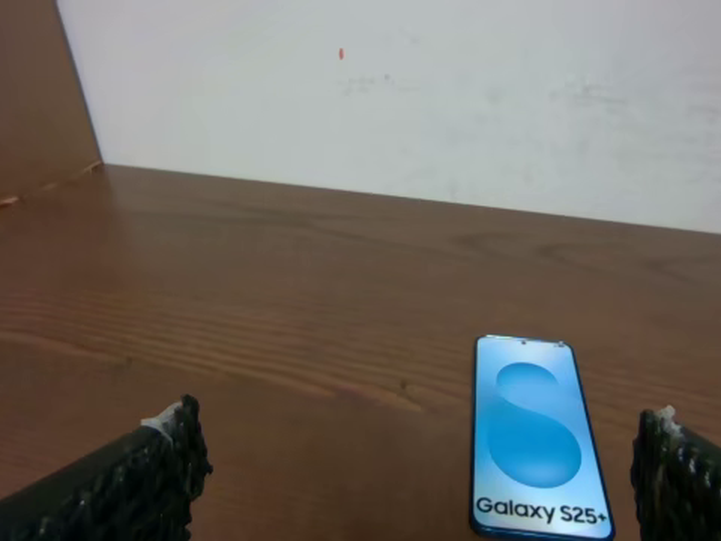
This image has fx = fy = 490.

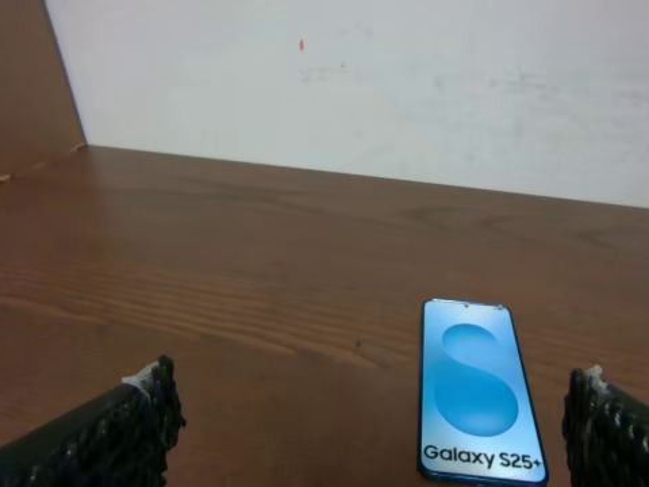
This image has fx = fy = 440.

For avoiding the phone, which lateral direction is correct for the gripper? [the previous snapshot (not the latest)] left
